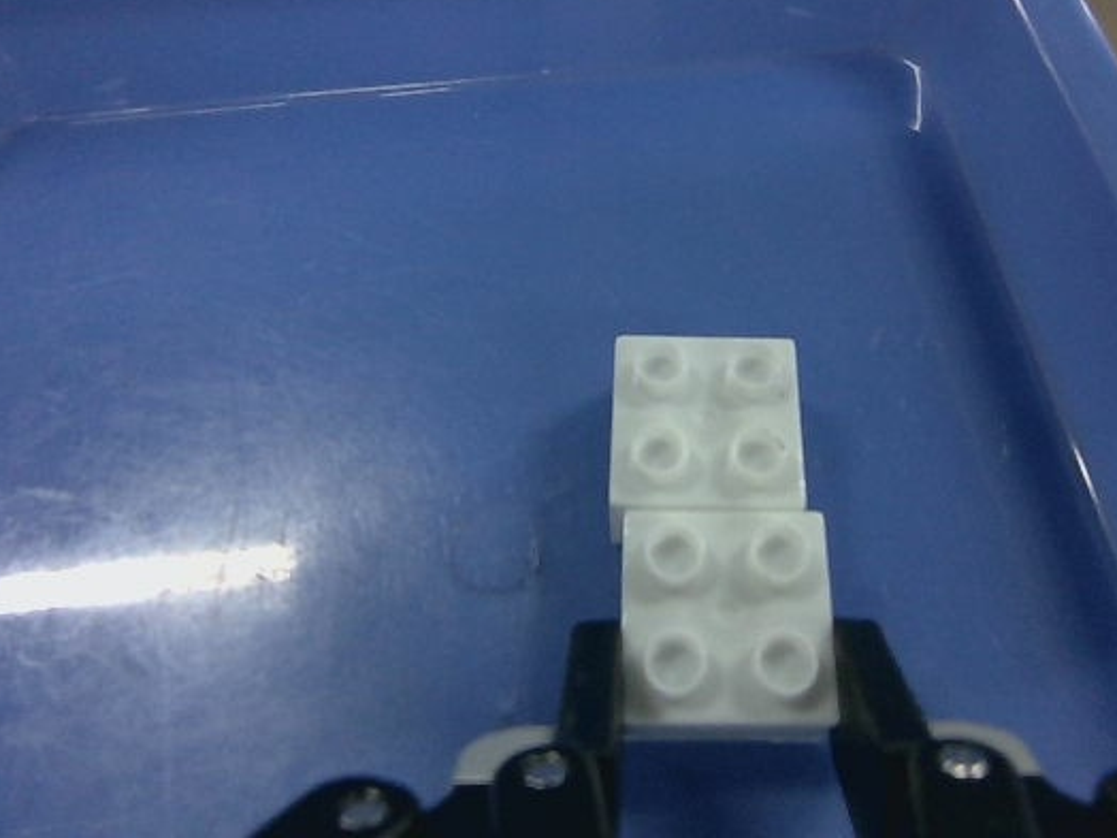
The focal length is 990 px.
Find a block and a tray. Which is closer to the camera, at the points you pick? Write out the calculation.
Block: pixel (725, 619), depth ≈ 14.7 cm
Tray: pixel (329, 197), depth ≈ 21.7 cm
Compare the depths: 14.7 < 21.7
Closer to the camera: block
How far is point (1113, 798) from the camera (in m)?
0.110
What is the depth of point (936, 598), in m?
0.171
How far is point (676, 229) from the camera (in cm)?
21.3
